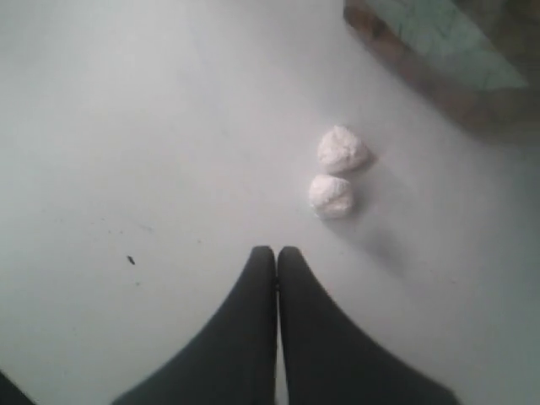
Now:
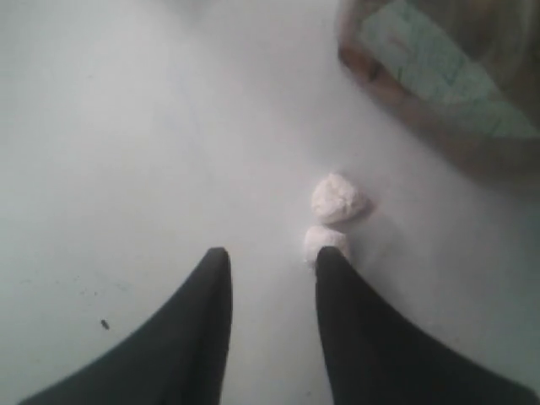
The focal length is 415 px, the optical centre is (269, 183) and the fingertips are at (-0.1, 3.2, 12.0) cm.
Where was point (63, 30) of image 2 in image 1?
out of view
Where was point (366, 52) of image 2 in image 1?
[369, 10]
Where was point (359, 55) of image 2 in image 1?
[363, 13]
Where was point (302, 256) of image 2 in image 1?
[308, 201]
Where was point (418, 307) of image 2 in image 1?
[416, 251]
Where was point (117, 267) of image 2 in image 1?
[142, 209]
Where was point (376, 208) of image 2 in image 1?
[378, 160]
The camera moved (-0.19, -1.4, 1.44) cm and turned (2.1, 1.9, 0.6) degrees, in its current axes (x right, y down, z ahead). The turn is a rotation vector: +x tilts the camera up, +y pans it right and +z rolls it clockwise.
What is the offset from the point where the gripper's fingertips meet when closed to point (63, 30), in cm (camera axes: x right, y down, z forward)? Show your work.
Match in image 1: out of view, so can't triangulate
Depth by eye ≈ 17.3 cm
Right of the camera = (x - centre x) × depth / focal length = (63 - 269) × 17.3 / 415 = -8.6 cm
Down from the camera = (y - centre y) × depth / focal length = (30 - 183) × 17.3 / 415 = -6.4 cm
Offset = (right, down, depth) - fingertips = (-8.6, -6.4, 17.3) - (-0.1, 3.2, 12.0) = (-8.5, -9.6, 5.3) cm
Between the fingers? no
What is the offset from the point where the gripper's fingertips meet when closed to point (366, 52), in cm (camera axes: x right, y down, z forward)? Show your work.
Match in image 1: (369, 10)
Lens distortion: small
With the camera's turn undone = (369, 10) rotated by (-2.1, -1.9, -0.6) degrees = (352, 28)
Parallax in y = 28 - 52 = -24 px
Pixels from centre = 28 - 183 = -155 px
Depth = (focal length × move down - pixels from centre × move ahead) / parallax = (415 × (-1.4) - (-155) × 1.44) / (-24) = (-581 - (-223.2)) / (-24) = -357.8 / (-24) = 14.9 cm
Right of the camera = (x - centre x) × depth / focal length = (366 - 269) × 14.9 / 415 = 3.5 cm
Down from the camera = (y - centre y) × depth / focal length = (52 - 183) × 14.9 / 415 = -4.7 cm
Offset = (right, down, depth) - fingertips = (3.5, -4.7, 14.9) - (-0.1, 3.2, 12.0) = (3.6, -7.9, 2.9) cm
Between the fingers? no
